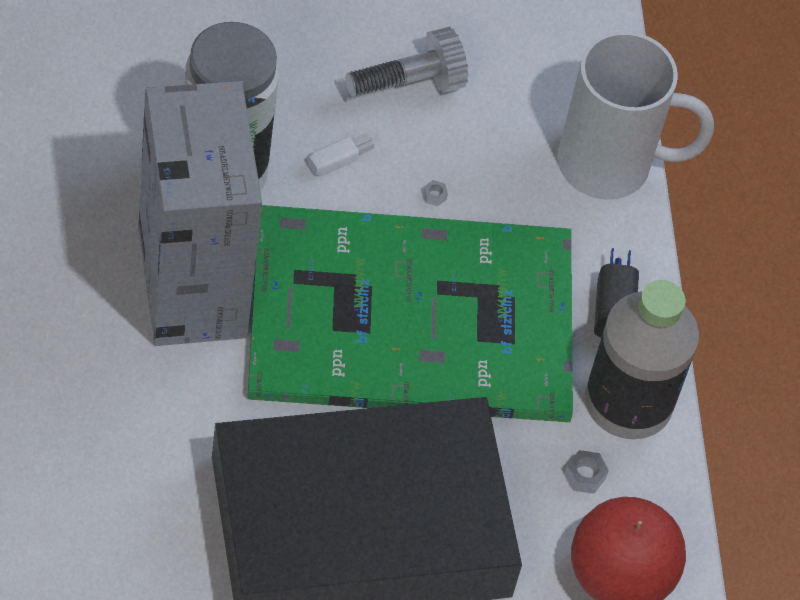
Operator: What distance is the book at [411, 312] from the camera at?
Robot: Roughly 2.13 meters.
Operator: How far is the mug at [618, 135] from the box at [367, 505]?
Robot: Roughly 0.35 meters.
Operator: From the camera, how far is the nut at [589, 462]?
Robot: Roughly 2.08 meters.
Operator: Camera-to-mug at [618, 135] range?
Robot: Roughly 2.14 meters.
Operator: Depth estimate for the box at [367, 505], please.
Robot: Roughly 2.00 meters.
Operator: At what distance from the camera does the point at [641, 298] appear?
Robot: Roughly 2.00 meters.
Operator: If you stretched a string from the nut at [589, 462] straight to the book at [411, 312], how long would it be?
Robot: Roughly 0.17 meters.
